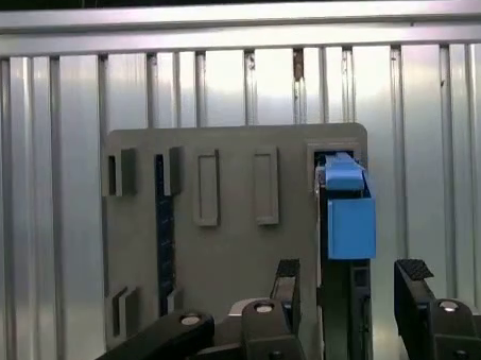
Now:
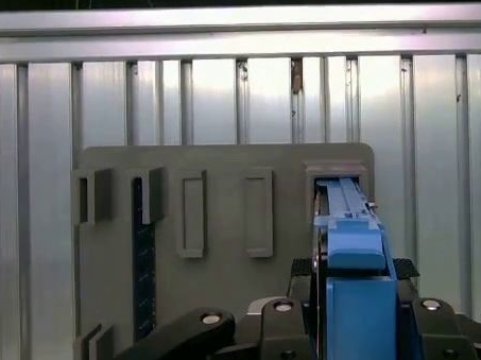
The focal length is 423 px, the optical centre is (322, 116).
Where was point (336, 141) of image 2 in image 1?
[333, 122]
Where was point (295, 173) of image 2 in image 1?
[298, 150]
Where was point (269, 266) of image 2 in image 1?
[276, 232]
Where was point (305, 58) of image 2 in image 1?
[305, 49]
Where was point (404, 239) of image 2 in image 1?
[395, 209]
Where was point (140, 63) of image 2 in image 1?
[159, 54]
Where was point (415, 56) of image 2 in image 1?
[403, 46]
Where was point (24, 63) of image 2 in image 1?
[56, 55]
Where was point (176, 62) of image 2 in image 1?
[191, 53]
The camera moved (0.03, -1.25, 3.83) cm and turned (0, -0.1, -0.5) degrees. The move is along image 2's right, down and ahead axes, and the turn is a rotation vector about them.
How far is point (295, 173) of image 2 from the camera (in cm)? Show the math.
Match in image 1: (298, 150)
Lens distortion: small
Corrected for the turn = (298, 150) rotated by (0, 0.1, 0.5) degrees = (298, 150)
Shift in y = 150 - 173 = -23 px
Pixels from centre = 150 - 116 = 34 px
Depth = (focal length * move down - pixels from centre * move ahead) / shift = (423 * (-1.25) - 34 * 3.83) / (-23) = (-528.75 - 130.22) / (-23) = -658.97 / (-23) = 28.7 cm
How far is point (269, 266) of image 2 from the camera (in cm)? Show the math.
Match in image 1: (276, 232)
Lens distortion: small
Corrected for the turn = (276, 232) rotated by (0, 0.1, 0.5) degrees = (276, 232)
Shift in y = 232 - 266 = -34 px
Pixels from centre = 232 - 116 = 116 px
Depth = (focal length * move down - pixels from centre * move ahead) / shift = (423 * (-1.25) - 116 * 3.83) / (-34) = (-528.75 - 444.28) / (-34) = -973.03 / (-34) = 28.6 cm
